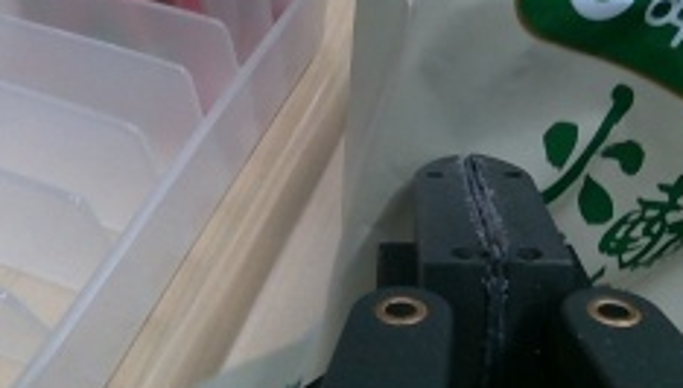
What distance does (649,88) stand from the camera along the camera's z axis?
119mm

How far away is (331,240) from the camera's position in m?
0.230

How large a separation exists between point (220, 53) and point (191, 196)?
1.89 inches

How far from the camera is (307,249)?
228 mm

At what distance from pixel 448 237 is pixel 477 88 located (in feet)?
0.123

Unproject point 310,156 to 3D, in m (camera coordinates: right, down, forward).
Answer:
(-0.011, -0.015, 0.254)

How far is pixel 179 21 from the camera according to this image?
21.1cm

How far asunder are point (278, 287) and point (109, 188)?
6.6 centimetres

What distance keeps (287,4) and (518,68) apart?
0.147m

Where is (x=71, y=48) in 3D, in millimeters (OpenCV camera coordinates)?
(-85, -47, 208)

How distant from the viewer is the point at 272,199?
241 millimetres

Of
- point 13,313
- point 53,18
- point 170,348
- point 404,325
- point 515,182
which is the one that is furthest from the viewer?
point 53,18

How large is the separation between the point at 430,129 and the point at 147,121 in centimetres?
12.7

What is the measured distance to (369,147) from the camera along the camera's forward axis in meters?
0.125

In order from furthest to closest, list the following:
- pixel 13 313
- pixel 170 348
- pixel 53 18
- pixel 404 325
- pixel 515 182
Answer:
pixel 53 18 → pixel 170 348 → pixel 13 313 → pixel 515 182 → pixel 404 325

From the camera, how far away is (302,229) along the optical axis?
0.764 feet

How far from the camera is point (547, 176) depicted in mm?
120

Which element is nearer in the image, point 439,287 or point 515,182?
point 439,287

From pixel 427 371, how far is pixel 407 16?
0.064 metres

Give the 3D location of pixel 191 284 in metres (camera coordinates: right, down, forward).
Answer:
(-0.050, 0.030, 0.221)

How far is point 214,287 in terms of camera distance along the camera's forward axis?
22.0 cm

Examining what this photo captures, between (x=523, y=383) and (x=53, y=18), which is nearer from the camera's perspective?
(x=523, y=383)

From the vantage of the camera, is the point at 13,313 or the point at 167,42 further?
the point at 167,42
